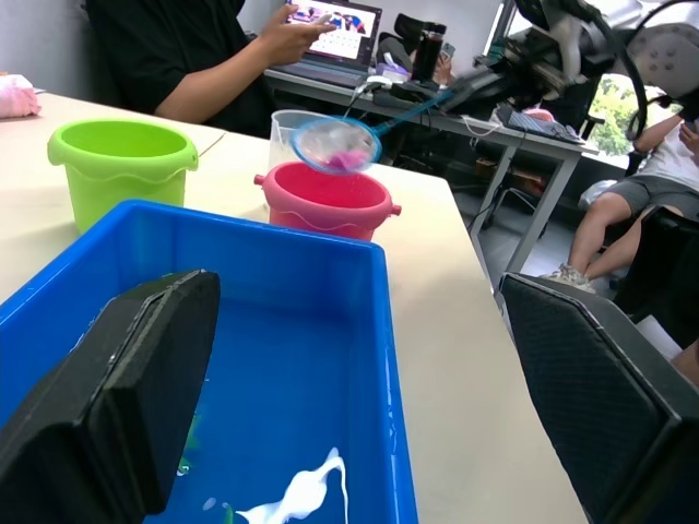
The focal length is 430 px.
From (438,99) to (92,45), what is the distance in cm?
83.2

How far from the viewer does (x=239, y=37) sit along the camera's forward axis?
1.01m

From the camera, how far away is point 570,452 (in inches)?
2.93

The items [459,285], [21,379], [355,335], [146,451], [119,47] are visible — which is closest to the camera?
[146,451]

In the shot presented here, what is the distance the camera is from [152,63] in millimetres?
826

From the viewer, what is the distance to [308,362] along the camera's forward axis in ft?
1.00

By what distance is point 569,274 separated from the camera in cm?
177.0

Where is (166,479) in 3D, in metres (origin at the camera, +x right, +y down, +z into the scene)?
(-0.029, 0.035, 0.070)

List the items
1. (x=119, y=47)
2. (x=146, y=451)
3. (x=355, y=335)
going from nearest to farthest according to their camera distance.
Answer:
(x=146, y=451), (x=355, y=335), (x=119, y=47)

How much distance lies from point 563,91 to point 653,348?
15.31 inches

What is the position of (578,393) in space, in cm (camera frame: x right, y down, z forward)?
(3.9, 2.2, 7.1)

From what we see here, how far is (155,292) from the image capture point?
7.7 centimetres

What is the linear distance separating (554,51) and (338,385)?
1.079ft

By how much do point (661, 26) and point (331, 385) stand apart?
38.2 centimetres

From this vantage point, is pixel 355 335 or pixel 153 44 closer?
pixel 355 335

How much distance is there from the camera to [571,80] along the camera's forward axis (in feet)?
1.21

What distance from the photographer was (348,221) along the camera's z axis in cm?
34.2

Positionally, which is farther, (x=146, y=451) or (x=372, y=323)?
(x=372, y=323)

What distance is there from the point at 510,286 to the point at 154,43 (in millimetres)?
939

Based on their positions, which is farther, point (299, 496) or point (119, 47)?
point (119, 47)

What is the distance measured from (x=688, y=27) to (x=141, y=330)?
44.8cm

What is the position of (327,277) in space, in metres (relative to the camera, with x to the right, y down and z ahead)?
(-0.014, 0.012, 0.338)

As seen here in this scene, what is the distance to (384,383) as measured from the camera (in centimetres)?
21.2
